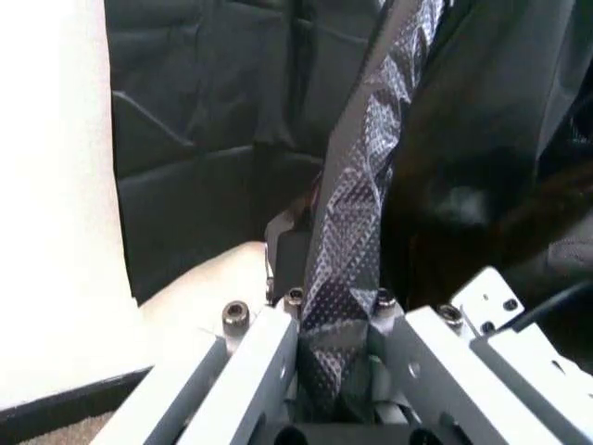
> Guess how far the spot at x=207, y=268 is from the lens.
1) 4.4 inches
2) 17.3 inches
3) 2.2 inches
4) 8.7 inches
2)
> Looking at this photo, what's the depth of the spot at x=200, y=296?
1) 47.4 inches
2) 29.1 inches
3) 17.8 inches
3)
> Kindly provide the distance between the spot at x=319, y=151 and the spot at x=275, y=151.
1) 4.5 inches
2) 8.9 inches
3) 2.2 inches
3)
> So which is further, the spot at x=275, y=151 or the spot at x=122, y=18?
1) the spot at x=122, y=18
2) the spot at x=275, y=151
2)
> Find the distance between the spot at x=116, y=319 and the spot at x=200, y=296.
1) 26.8 inches
2) 8.1 inches
3) 4.4 inches
4) 14.7 inches
3)
> Of the spot at x=73, y=73 and the spot at x=319, y=151, which lies nearer to the camera?
1) the spot at x=73, y=73
2) the spot at x=319, y=151
1)
> Range to the spot at x=116, y=319?
1) 15.8 inches
2) 7.4 inches
3) 3.5 inches
4) 33.9 inches
1)
